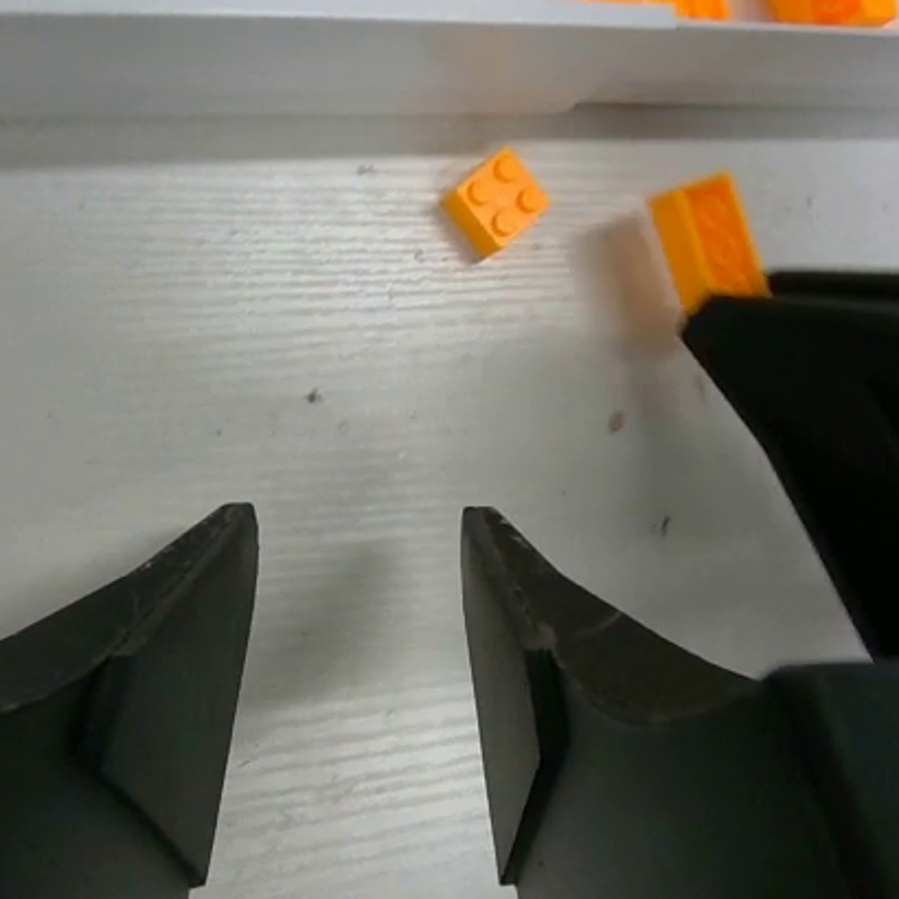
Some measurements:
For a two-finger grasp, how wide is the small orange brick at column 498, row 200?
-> 1.9 centimeters.
